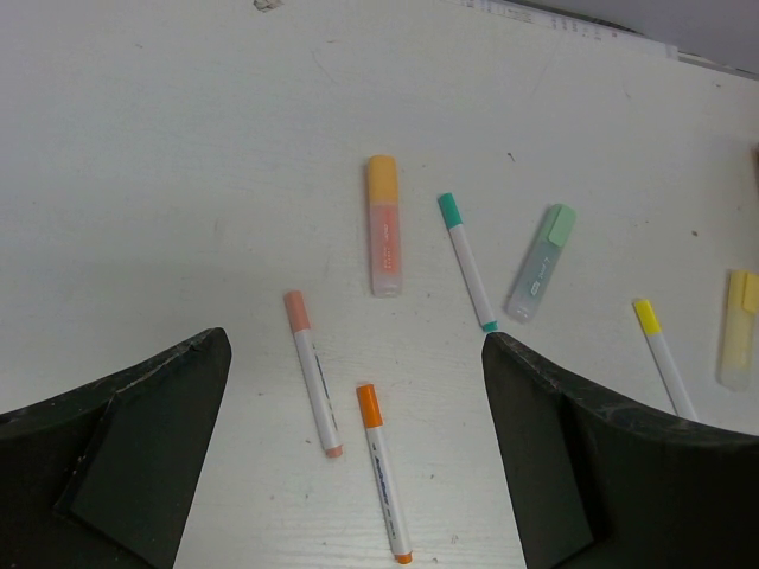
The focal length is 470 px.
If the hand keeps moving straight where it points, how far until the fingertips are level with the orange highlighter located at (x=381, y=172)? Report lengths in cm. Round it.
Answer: 23
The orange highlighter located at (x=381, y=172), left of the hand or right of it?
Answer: right
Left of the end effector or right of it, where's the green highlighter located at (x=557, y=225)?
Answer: right
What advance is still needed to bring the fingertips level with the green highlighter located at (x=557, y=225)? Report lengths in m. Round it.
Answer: 0.22
